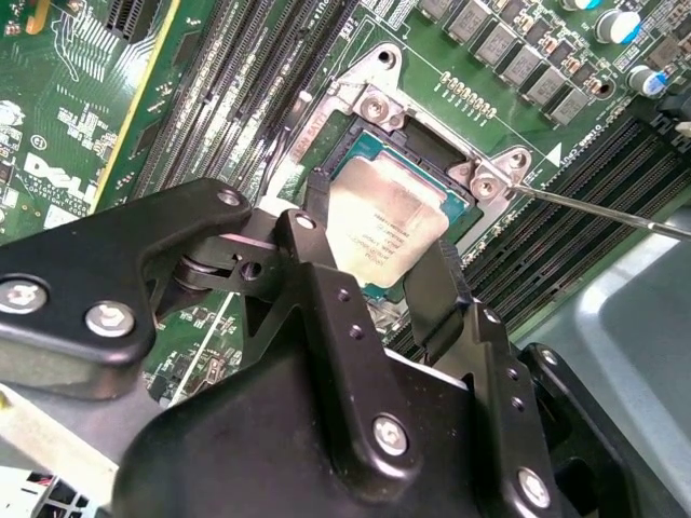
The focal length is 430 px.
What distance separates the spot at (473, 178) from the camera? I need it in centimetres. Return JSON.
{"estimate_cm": 14.3}
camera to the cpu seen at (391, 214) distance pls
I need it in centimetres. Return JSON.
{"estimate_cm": 14.9}
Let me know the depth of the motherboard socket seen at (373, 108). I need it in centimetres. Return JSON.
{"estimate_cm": 13.2}
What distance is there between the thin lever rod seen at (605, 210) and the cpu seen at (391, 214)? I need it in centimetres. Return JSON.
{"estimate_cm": 6.4}
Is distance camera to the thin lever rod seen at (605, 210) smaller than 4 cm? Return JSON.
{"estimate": false}
